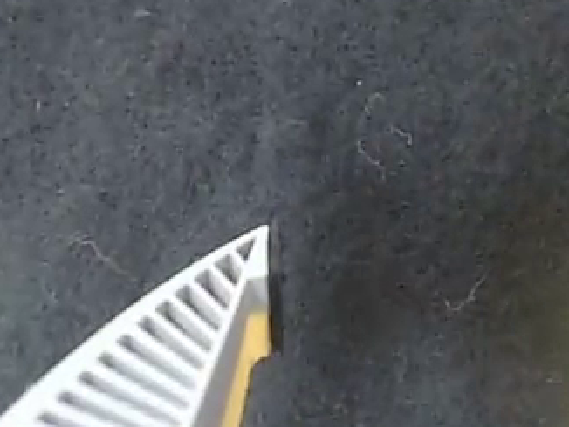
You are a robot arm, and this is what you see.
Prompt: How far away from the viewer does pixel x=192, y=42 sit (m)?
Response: About 0.138 m.

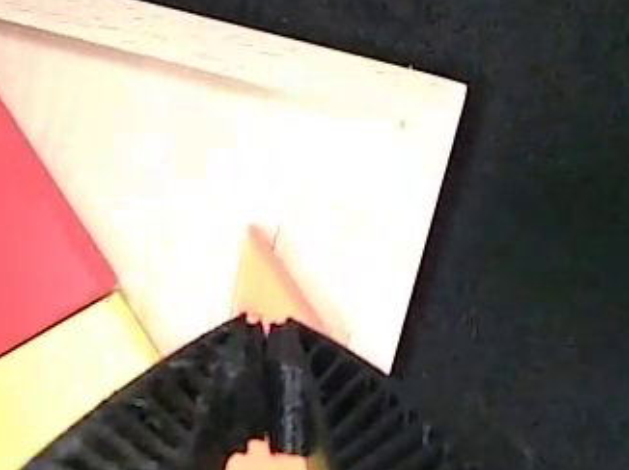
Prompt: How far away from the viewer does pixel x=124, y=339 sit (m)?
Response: About 0.194 m.

